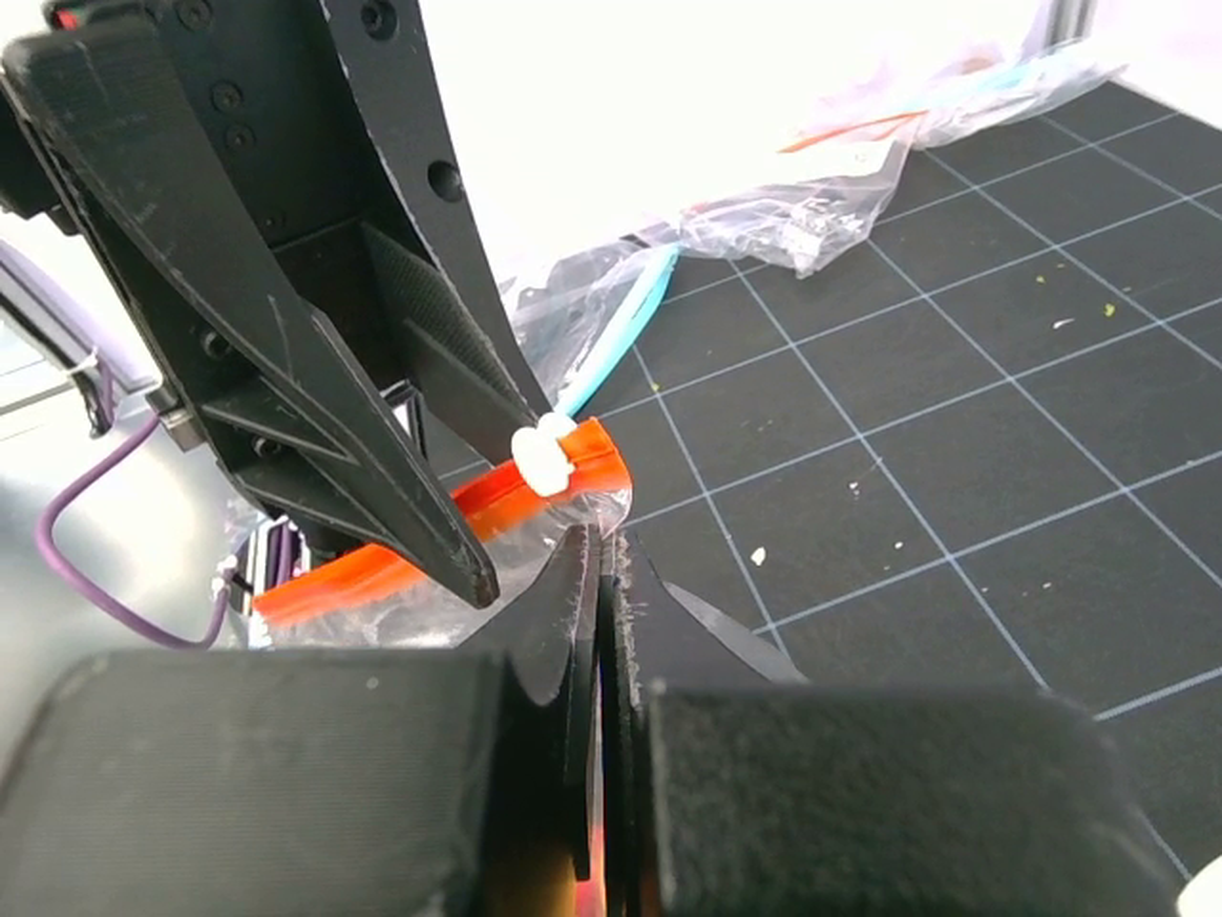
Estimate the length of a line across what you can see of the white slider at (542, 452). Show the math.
Physical size ≈ 1.7 cm
Opposite edges: (541, 495), (544, 415)
Size in the image = √((544 − 541)² + (495 − 415)²) = 80 px
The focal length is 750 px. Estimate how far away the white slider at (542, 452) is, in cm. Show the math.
Distance = focal length × physical size ÷ size in the image = 750 × 1.7 ÷ 80 = 15.9 cm
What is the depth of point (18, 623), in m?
0.559
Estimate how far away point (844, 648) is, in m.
0.400
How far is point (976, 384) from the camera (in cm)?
49.3
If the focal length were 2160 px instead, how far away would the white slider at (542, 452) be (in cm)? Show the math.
Distance = focal length × physical size ÷ size in the image = 2160 × 1.7 ÷ 80 = 45.9 cm
